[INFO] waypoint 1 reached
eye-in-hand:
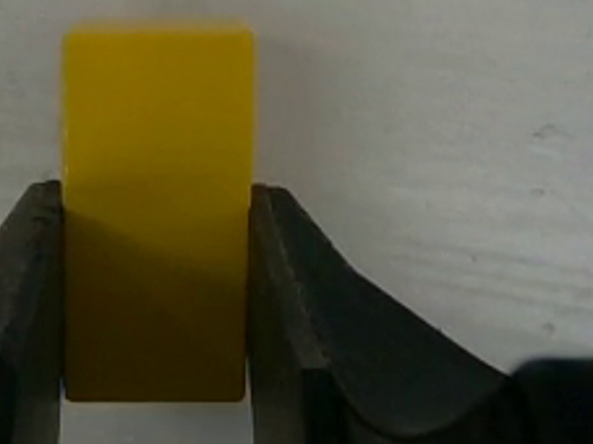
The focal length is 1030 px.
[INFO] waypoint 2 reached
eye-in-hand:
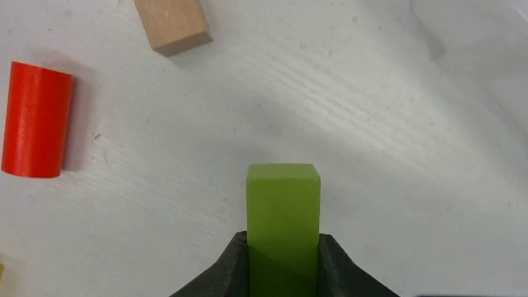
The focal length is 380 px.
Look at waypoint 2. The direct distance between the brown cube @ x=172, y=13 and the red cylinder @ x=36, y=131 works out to 3.1 in.
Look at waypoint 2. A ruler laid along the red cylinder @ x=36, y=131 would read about 1.9 in.
